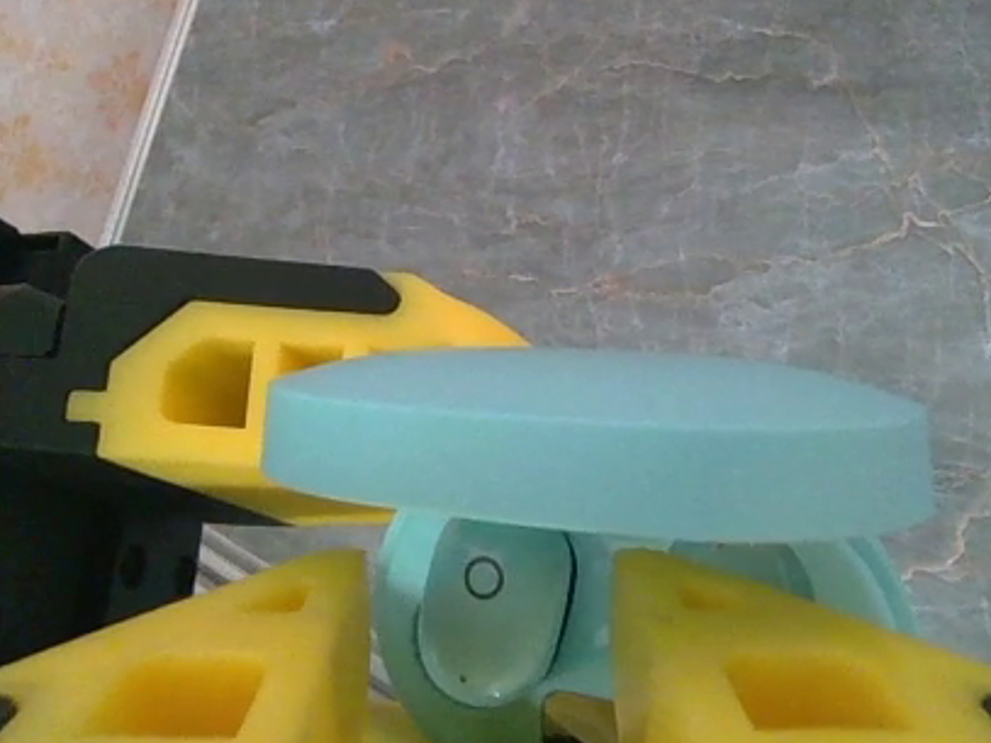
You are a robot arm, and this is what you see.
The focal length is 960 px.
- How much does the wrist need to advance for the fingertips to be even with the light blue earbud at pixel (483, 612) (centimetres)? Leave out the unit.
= 0.7
